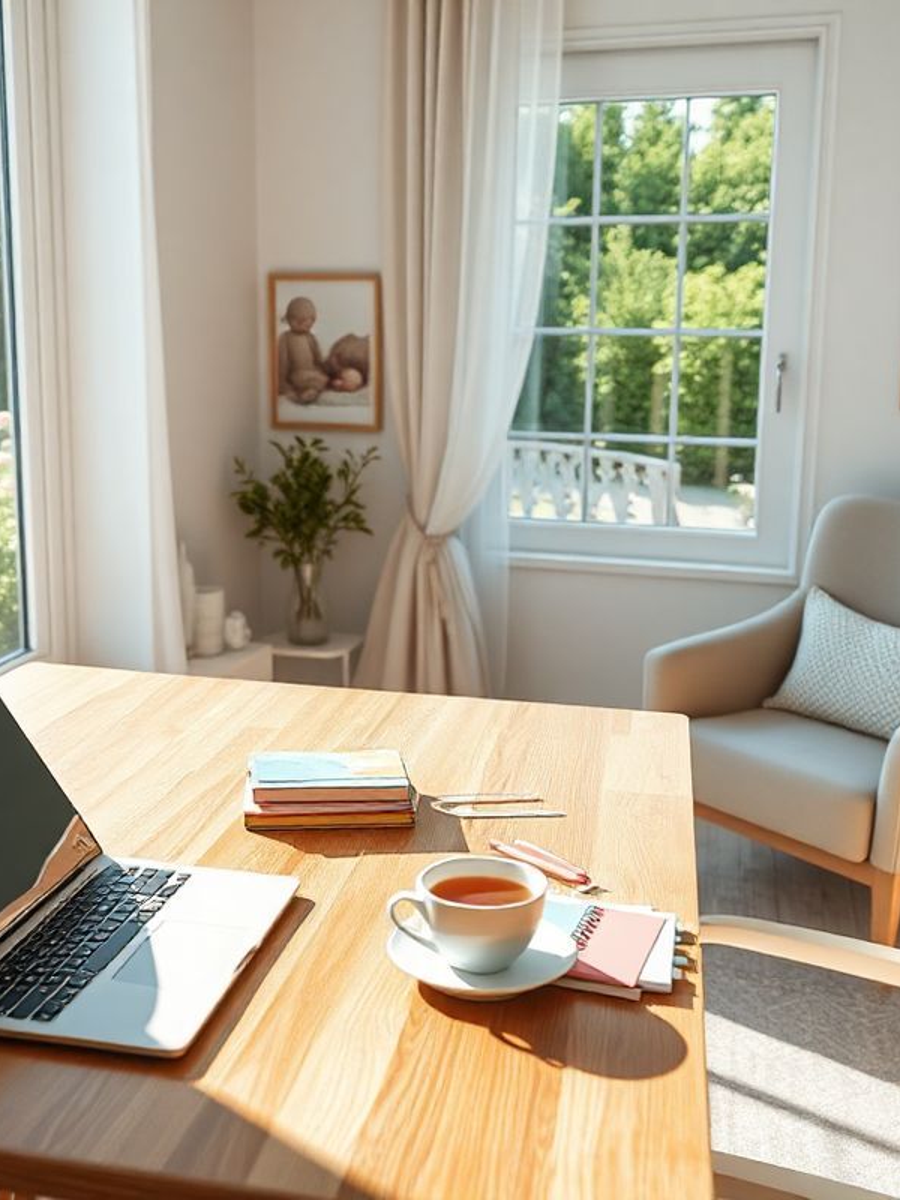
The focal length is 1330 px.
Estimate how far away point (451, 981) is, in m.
1.067
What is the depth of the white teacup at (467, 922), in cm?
104.1
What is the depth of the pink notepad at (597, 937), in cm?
113.0
